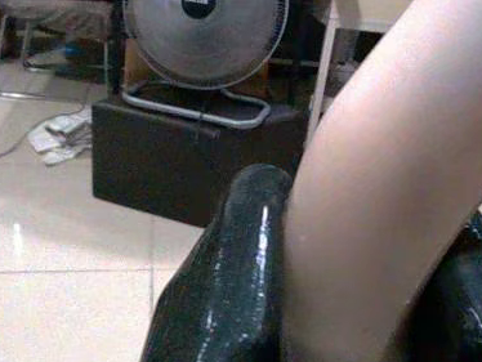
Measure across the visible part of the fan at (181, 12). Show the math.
True span ≈ 37.2 cm
Edge pixels: (124, 2), (281, 32)
Apparent span = √((281 - 124)² + (32 - 2)²) = 160 px
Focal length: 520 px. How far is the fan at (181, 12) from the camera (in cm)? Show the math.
Depth = focal length · true span / apparent span = 520 · 37.2 / 160 = 120.9 cm
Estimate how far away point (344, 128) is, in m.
0.062
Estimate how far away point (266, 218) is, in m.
0.066
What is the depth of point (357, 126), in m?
0.060
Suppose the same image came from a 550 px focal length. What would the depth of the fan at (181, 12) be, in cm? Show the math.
Depth = focal length · true span / apparent span = 550 · 37.2 / 160 = 127.9 cm
